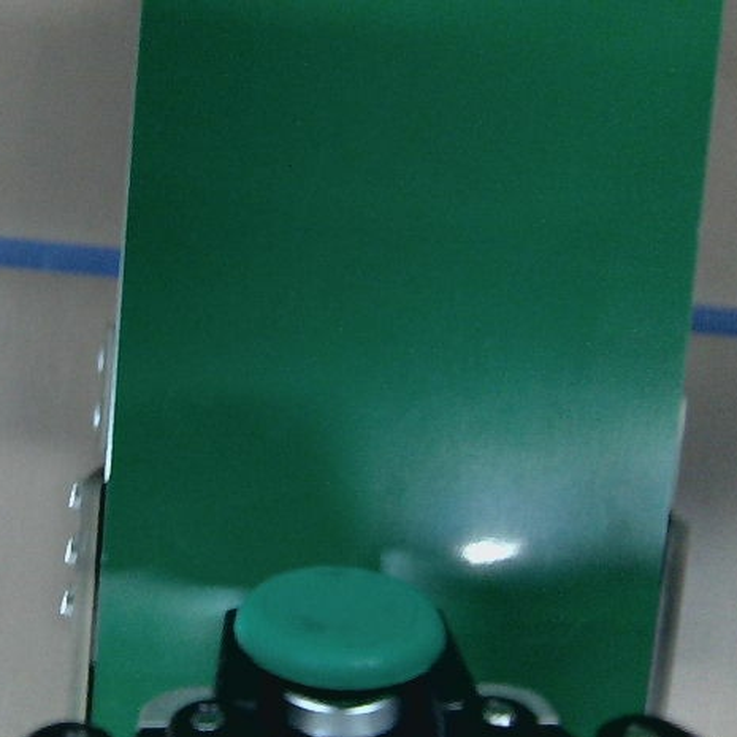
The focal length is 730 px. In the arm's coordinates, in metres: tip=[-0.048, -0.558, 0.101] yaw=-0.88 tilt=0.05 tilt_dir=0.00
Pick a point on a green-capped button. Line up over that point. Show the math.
Green-capped button: pixel (341, 623)
Going straight down, the gripper lands at: (339, 646)
Offset right in the image: about -0.001 m
Offset up in the image: about 0.013 m
Image right, in the arm's axes = (cos(yaw), sin(yaw)) = (cos(-0.88), sin(-0.88)) = (0.637, -0.771)
Image up, in the arm's axes = (-sin(yaw), cos(yaw)) = (0.771, 0.637)
Move = offset right * image right + offset up * image up = -0.001 * (0.637, -0.771) + 0.013 * (0.771, 0.637) = (0.009, 0.009) m
Goal = tip + move = (-0.048, -0.558) + (0.009, 0.009) = (-0.039, -0.549) m
Length of the move = sqrt(0.009^2 + 0.009^2) = 0.013 m
Already lined up (within 0.02 m)? 0.013 < 0.02, so yes
